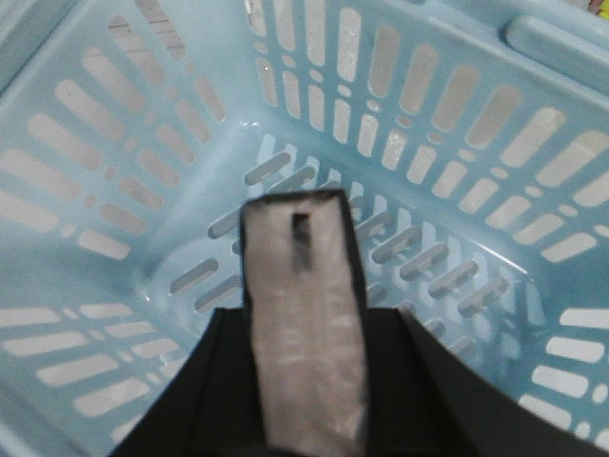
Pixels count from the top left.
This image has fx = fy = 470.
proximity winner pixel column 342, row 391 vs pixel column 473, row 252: pixel column 342, row 391
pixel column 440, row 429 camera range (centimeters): 7.7
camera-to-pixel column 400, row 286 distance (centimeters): 32.2
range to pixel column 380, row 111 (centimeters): 26.4
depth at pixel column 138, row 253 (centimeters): 32.6
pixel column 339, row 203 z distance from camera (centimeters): 9.3
